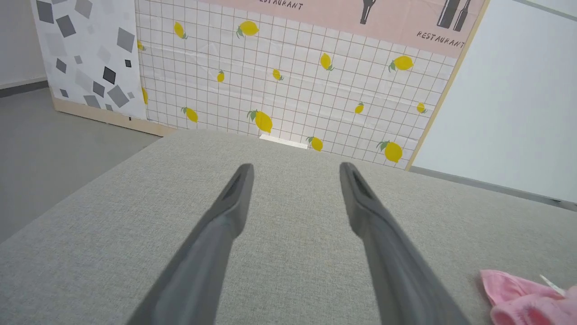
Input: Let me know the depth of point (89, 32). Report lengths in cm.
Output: Point (89, 32) sits about 88.5 centimetres away.
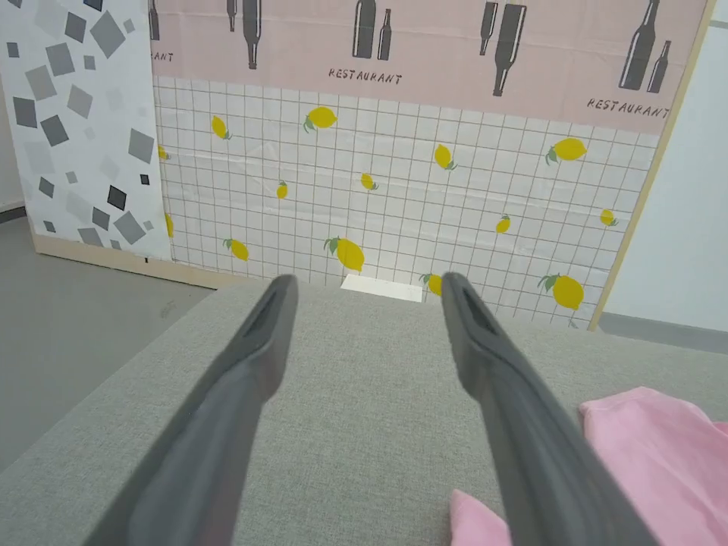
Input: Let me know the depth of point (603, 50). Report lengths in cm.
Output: Point (603, 50) sits about 74.4 centimetres away.
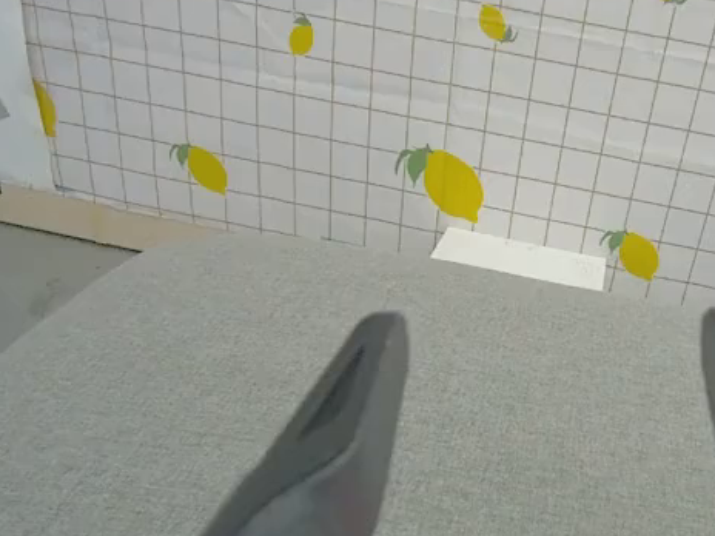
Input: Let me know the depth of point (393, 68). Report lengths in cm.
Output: Point (393, 68) sits about 91.5 centimetres away.
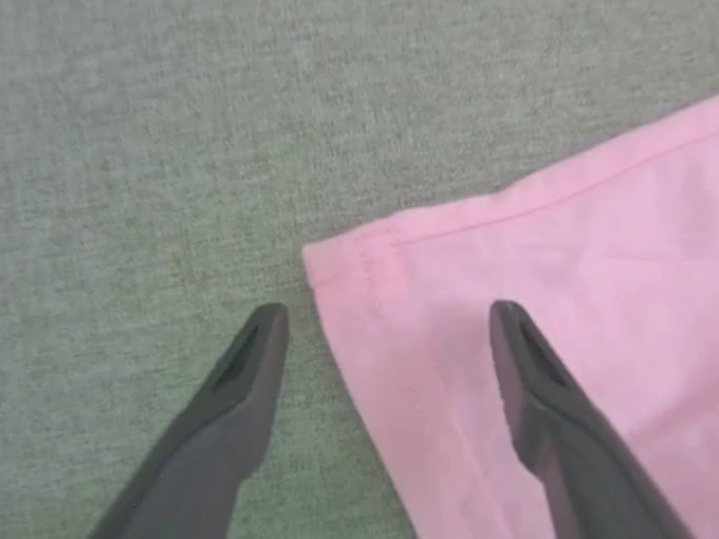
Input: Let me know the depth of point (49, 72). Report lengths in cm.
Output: Point (49, 72) sits about 12.1 centimetres away.
